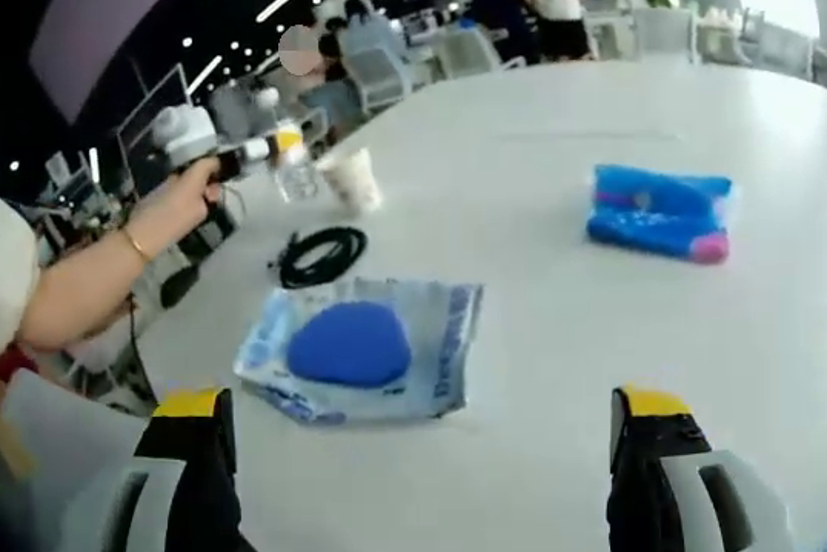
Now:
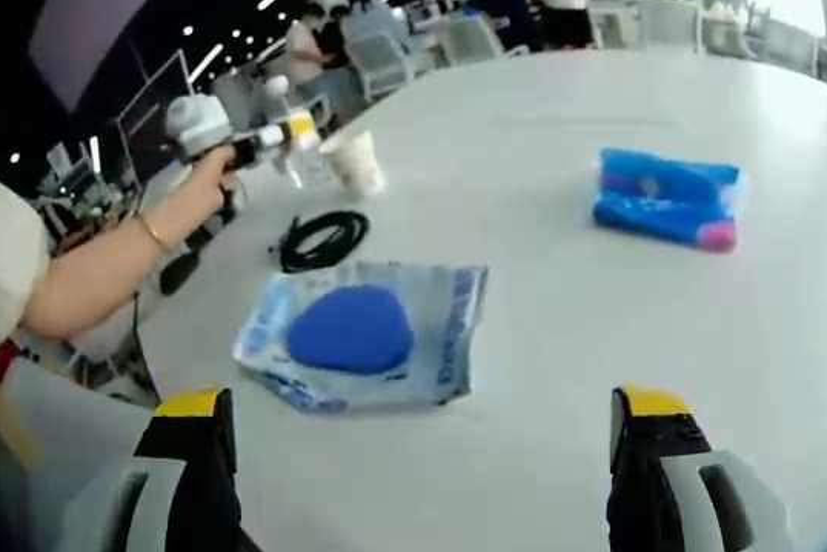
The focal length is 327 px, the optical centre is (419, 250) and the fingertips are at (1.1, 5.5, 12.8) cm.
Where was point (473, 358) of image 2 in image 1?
[468, 375]
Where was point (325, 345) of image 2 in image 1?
[323, 359]
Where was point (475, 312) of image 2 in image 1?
[470, 329]
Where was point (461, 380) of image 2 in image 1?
[457, 394]
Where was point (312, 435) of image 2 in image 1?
[312, 448]
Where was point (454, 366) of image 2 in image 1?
[449, 382]
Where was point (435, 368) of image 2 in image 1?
[432, 383]
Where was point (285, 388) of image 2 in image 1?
[285, 401]
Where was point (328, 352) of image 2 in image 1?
[326, 367]
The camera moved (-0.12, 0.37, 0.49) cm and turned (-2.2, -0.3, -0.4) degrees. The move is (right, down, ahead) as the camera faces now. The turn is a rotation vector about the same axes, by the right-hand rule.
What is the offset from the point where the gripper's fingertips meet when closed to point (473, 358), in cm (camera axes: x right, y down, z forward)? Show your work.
Match in image 1: (468, 375)
Lens distortion: small
With the camera's turn undone = (468, 375) rotated by (2.2, 0.3, 0.4) degrees = (468, 361)
Parallax in x = 468 - 473 = -5 px, too small to triangulate
Estimated depth ≈ 19.4 cm
Right of the camera ≈ 3.3 cm
Down from the camera ≈ 6.7 cm
From the fingertips = (right, down, depth) - fingertips = (3.3, 6.7, 19.4) - (1.1, 5.5, 12.8) = (2.2, 1.2, 6.6) cm
Is that point where the fingertips would close? no
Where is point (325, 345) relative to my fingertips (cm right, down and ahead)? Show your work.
Match in image 1: (323, 359)
Lens distortion: small
With the camera's turn undone = (323, 359) rotated by (2.2, 0.3, 0.4) degrees = (325, 344)
Parallax in y = 344 - 345 = -1 px, too small to triangulate
Estimated depth ≈ 23.2 cm
Right of the camera ≈ -7.2 cm
Down from the camera ≈ 7.1 cm
From the fingertips = (right, down, depth) - fingertips = (-7.2, 7.1, 23.2) - (1.1, 5.5, 12.8) = (-8.3, 1.6, 10.4) cm
Is that point where the fingertips would close? no
